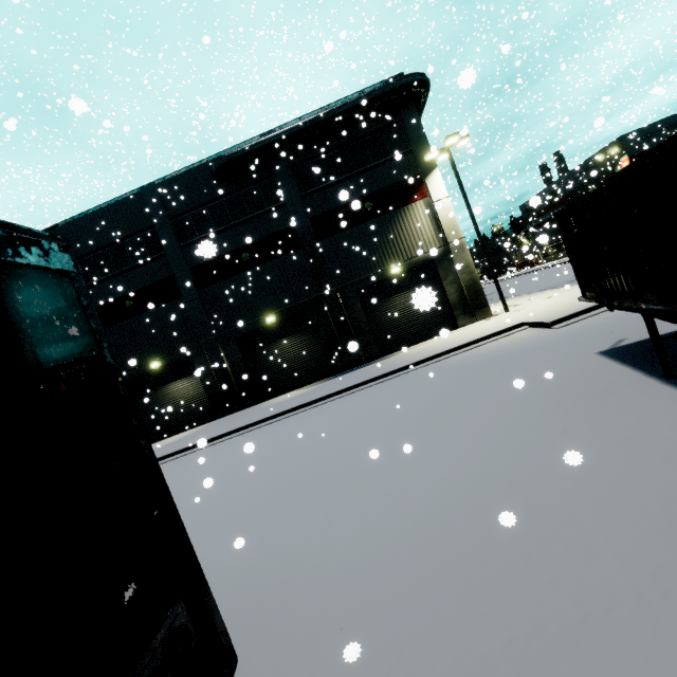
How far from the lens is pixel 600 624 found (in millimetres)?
2670

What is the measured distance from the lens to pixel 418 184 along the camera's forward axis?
65.2 feet

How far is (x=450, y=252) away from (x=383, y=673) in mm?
19800

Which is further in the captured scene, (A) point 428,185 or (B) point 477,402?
(A) point 428,185

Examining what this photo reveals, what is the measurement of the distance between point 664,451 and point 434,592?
3.42m

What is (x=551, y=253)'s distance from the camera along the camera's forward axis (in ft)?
184

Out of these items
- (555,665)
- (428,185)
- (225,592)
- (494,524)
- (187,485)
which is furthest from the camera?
(428,185)

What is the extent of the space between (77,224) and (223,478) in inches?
806

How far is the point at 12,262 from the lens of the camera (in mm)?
1671

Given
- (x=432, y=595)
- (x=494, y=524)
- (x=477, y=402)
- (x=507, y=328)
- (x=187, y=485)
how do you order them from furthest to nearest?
(x=507, y=328) > (x=187, y=485) > (x=477, y=402) > (x=494, y=524) > (x=432, y=595)

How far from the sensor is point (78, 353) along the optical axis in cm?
186

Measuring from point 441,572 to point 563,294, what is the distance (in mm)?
18296

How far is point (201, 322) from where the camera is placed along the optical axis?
20844 millimetres

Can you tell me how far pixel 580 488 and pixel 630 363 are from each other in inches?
178

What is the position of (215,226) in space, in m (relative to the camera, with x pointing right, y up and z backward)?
(-7.58, 6.86, -20.81)

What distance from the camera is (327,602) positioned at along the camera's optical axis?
12.9ft

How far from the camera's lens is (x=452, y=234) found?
1973 cm

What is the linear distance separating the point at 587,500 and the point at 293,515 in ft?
15.1

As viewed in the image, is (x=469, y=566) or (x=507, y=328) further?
(x=507, y=328)

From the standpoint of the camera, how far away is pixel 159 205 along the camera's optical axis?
810 inches

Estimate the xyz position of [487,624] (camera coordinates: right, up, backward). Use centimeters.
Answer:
(132, -254, -300)

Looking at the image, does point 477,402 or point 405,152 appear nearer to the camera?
point 477,402

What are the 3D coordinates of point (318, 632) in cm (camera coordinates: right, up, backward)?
(-21, -309, -357)
